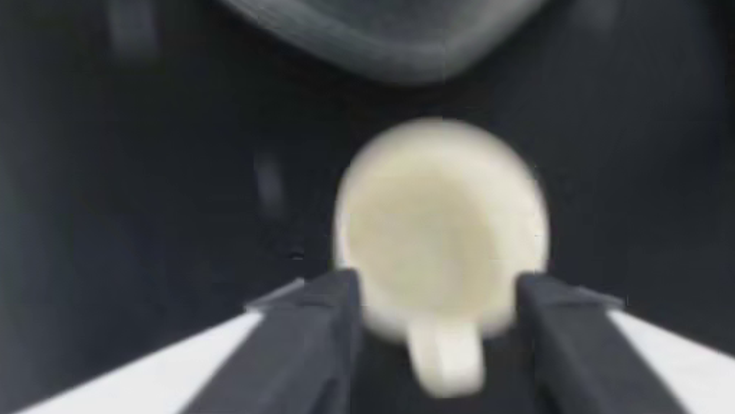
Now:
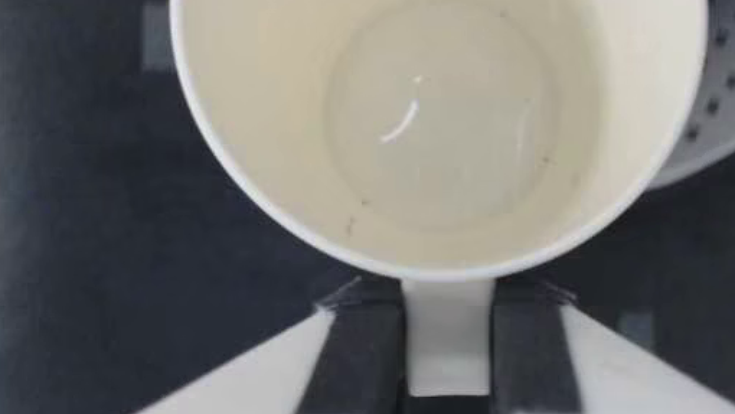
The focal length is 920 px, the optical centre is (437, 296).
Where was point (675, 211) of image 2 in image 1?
[463, 78]
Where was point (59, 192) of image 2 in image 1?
[75, 116]
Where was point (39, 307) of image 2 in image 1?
[75, 190]
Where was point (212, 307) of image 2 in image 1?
[190, 174]
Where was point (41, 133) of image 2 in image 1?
[54, 80]
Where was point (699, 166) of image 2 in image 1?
[471, 39]
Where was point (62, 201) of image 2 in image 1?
[78, 121]
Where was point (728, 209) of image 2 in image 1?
[494, 73]
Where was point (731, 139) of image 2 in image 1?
[486, 22]
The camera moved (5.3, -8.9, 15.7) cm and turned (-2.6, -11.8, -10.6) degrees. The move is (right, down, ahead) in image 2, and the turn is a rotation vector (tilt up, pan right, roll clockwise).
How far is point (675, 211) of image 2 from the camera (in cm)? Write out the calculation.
Same point in image 1: (463, 78)
Lens distortion: small
Without the rotation = (463, 78) rotated by (2.6, 11.8, 10.6) degrees = (703, 53)
Parallax in y = 53 - 211 = -158 px
Pixels from centre = 53 - 296 = -243 px
Depth = (focal length × move down - pixels from centre × move ahead) / parallax = (920 × (-8.9) - (-243) × 15.7) / (-158) = (-8188 - (-3815.1)) / (-158) = -4372.9 / (-158) = 27.7 cm
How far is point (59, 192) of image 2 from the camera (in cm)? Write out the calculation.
Same point in image 1: (75, 116)
Lens distortion: small
Without the rotation = (75, 116) rotated by (2.6, 11.8, 10.6) degrees = (317, 39)
Parallax in x = 317 - 59 = 258 px
Pixels from centre = 317 - 437 = -120 px
Depth = (focal length × move right - pixels from centre × move ahead) / parallax = (920 × 5.3 - (-120) × 15.7) / 258 = (4876 - (-1884)) / 258 = 6760 / 258 = 26.2 cm
